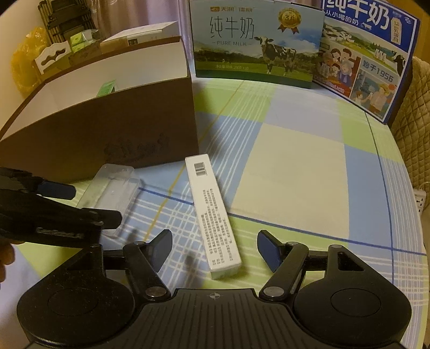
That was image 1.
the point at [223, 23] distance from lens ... 12.2in.
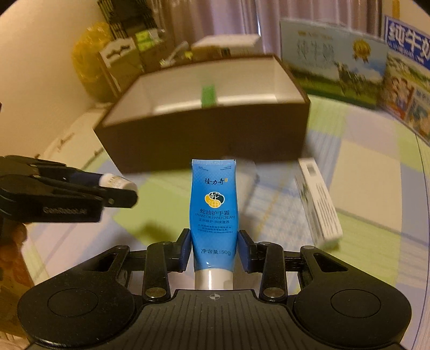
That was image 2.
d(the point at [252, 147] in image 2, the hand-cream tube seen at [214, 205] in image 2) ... 7.0in.
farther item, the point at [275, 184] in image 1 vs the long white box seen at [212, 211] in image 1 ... The point at [275, 184] in image 1.
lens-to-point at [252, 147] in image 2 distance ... 12.1in.
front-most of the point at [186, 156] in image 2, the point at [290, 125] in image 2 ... The point at [290, 125] in image 2.
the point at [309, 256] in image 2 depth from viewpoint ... 3.1in.
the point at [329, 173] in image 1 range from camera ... 9.8in.
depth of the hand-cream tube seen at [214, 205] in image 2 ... 6.1in.
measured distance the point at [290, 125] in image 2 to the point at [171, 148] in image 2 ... 7.4in.
